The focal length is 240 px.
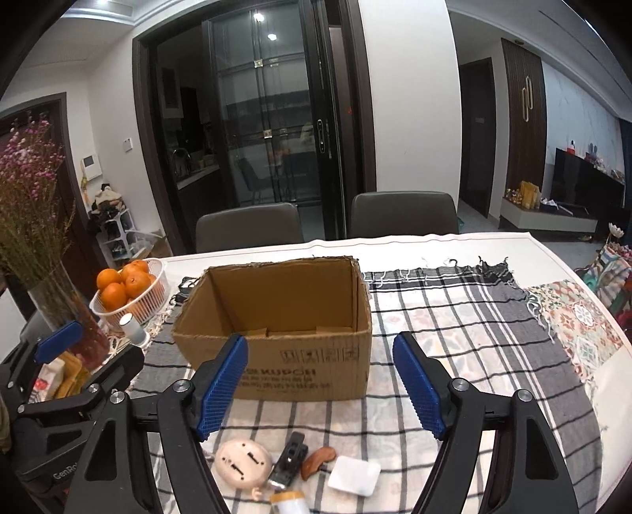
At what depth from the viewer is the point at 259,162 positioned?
57.29 inches

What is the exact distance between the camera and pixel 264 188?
5.134 ft

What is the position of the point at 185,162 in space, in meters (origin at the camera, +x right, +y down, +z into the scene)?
(-1.655, -1.356, 2.470)

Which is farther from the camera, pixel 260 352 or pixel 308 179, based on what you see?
pixel 308 179

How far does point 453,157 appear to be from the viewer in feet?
4.18

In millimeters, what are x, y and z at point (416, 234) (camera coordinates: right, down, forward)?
(313, -123, 737)

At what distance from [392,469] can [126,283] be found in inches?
24.97

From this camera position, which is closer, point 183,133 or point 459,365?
point 459,365

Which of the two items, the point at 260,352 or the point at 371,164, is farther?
the point at 371,164

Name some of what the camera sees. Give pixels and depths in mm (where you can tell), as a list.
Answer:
- checked cloth (454, 316): 416 mm
- open brown cardboard box (276, 336)

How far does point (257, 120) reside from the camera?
4.229ft

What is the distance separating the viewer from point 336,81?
1.16m

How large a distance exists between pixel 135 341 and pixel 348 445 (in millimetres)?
470

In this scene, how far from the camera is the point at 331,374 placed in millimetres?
265

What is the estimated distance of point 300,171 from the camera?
1.50 metres

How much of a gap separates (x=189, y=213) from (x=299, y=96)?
1.31 meters

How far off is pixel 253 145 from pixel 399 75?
3.336 feet

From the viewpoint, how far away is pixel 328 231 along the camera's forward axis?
1733 millimetres
